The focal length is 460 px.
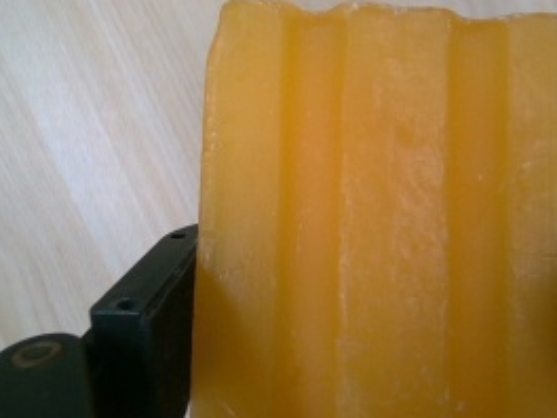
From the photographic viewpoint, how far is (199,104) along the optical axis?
0.16 m

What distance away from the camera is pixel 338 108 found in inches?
2.99

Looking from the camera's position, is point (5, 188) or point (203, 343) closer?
point (203, 343)

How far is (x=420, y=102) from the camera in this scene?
0.07m

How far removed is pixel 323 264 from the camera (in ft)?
0.24

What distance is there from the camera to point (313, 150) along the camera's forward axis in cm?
7.6

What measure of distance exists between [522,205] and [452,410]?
35mm

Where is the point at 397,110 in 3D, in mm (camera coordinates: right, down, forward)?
(20, -16, 74)

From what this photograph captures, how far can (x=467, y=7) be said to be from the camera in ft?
0.52

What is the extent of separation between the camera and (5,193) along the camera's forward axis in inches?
6.53

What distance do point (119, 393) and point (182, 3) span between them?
0.14 metres

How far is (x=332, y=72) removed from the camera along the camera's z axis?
0.08 m

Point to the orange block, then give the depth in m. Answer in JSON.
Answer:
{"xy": [389, 248], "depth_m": 0.072}

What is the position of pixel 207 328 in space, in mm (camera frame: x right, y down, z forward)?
(-11, 19, 76)

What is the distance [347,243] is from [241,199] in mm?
19

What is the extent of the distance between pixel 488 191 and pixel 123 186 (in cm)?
12.6

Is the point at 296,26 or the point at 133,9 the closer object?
the point at 296,26
